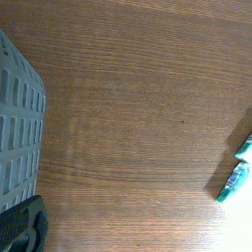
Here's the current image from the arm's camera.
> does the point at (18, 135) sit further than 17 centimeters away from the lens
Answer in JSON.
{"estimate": true}
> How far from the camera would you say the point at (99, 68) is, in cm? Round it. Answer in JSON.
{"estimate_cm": 35}
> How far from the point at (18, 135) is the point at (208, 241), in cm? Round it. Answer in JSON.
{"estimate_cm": 31}
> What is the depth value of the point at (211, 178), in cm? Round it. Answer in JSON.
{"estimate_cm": 35}
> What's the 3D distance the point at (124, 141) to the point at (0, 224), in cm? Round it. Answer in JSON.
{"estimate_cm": 27}
